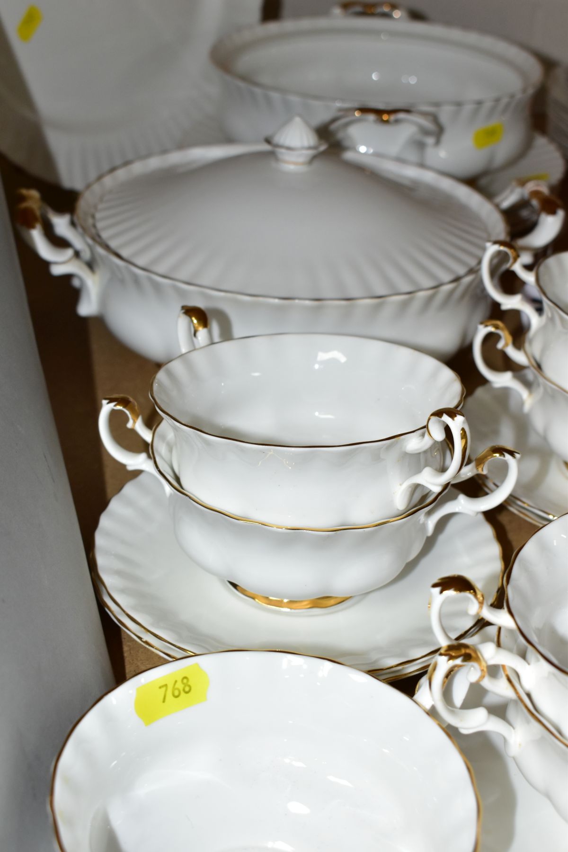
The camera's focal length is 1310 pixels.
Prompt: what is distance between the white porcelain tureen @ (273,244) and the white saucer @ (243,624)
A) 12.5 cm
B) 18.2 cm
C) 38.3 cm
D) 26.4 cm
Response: B

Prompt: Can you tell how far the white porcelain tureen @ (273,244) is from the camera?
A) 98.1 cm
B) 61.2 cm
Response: B

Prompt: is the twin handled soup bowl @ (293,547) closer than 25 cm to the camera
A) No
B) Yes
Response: A

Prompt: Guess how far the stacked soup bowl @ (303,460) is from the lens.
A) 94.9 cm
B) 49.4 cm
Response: B

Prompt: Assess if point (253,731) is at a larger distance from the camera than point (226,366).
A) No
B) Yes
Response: A

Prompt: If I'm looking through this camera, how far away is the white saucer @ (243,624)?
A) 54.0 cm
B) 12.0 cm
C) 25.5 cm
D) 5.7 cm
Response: A

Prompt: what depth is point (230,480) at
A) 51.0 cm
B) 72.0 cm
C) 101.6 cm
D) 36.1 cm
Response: A

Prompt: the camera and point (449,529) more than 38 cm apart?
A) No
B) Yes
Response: B

